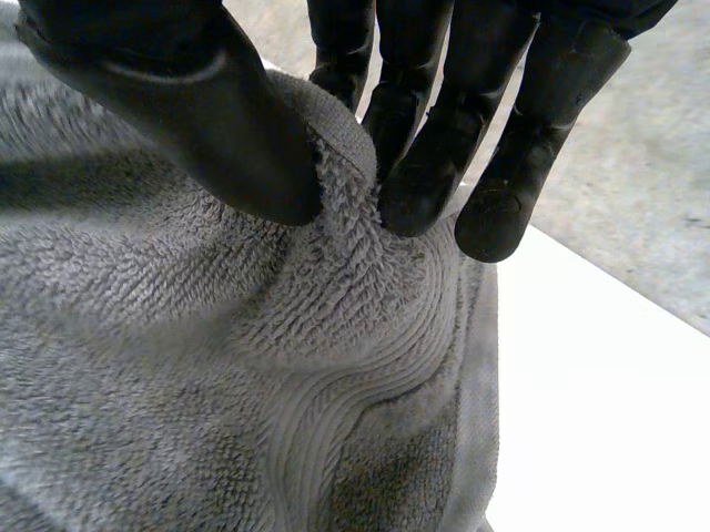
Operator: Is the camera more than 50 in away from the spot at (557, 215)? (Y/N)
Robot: N.
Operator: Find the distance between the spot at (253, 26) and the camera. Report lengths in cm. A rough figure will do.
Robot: Around 76 cm.
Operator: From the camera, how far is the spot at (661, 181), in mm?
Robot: That's 522 mm.
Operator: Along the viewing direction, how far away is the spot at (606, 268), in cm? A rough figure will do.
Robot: The spot at (606, 268) sits about 58 cm away.
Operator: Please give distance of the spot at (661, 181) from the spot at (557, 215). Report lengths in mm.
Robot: My estimate is 122 mm.
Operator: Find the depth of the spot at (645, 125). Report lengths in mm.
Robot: 515 mm.
